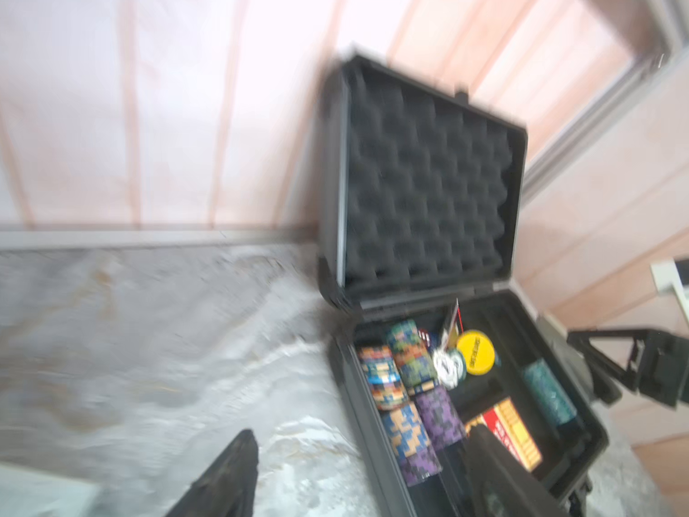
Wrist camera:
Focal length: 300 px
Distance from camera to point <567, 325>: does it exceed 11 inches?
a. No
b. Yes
b
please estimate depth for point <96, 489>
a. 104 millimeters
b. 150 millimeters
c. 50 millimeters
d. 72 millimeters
b
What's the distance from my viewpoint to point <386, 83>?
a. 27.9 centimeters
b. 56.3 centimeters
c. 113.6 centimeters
a
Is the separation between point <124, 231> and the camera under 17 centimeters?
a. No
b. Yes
a
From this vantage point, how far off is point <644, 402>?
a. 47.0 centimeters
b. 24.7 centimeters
a
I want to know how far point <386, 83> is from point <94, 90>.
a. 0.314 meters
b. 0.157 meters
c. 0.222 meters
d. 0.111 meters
c
